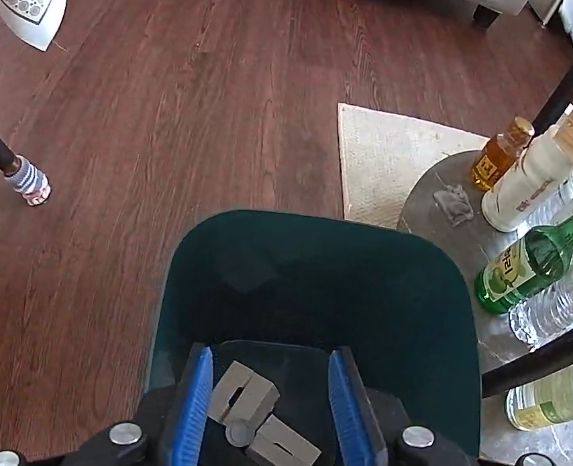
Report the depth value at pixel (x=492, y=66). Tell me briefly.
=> Pixel (x=492, y=66) lies at roughly 0.994 m from the camera.
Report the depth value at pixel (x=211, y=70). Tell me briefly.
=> Pixel (x=211, y=70) lies at roughly 0.778 m from the camera.
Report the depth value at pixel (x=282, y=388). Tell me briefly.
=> Pixel (x=282, y=388) lies at roughly 0.489 m from the camera.
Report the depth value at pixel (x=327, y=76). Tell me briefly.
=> Pixel (x=327, y=76) lies at roughly 0.820 m from the camera.
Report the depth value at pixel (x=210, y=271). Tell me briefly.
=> Pixel (x=210, y=271) lies at roughly 0.335 m from the camera.
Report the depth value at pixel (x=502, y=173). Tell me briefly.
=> Pixel (x=502, y=173) lies at roughly 0.504 m from the camera.
